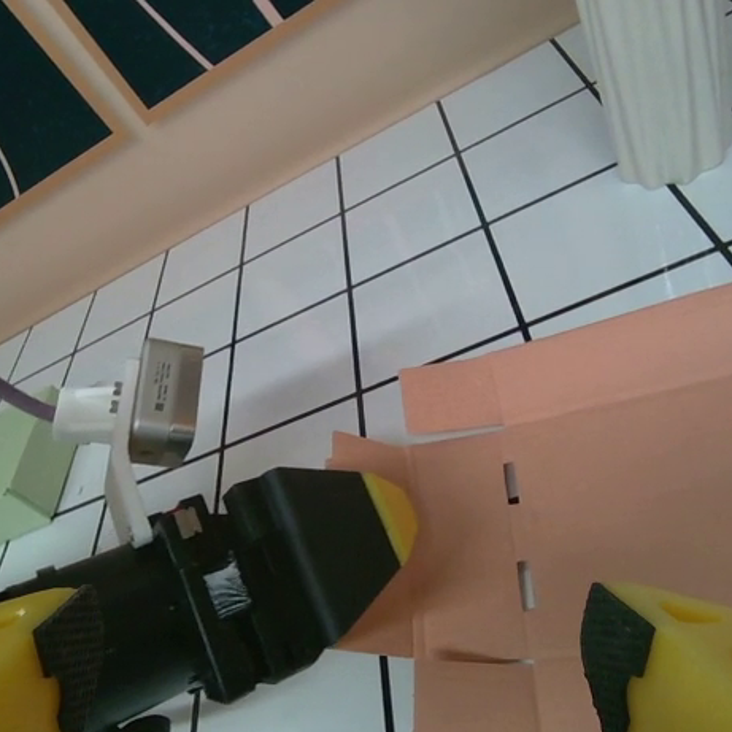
Does the green box seen at 5,464 fall inside the left half of the frame?
Yes.

Moving the paper box seen at 651,445 away from the photo's centre by pulling: which side is the puller on, left or right?
Right.

